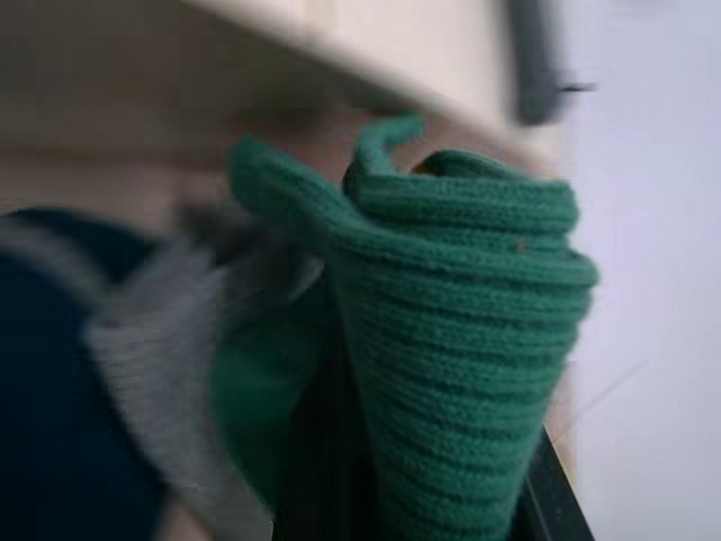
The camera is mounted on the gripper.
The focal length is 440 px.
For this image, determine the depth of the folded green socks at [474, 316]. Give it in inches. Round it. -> 2
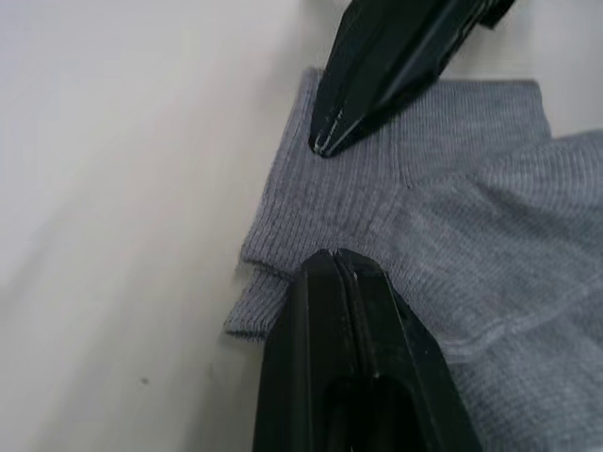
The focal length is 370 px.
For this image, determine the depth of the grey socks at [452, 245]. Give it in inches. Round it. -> 4
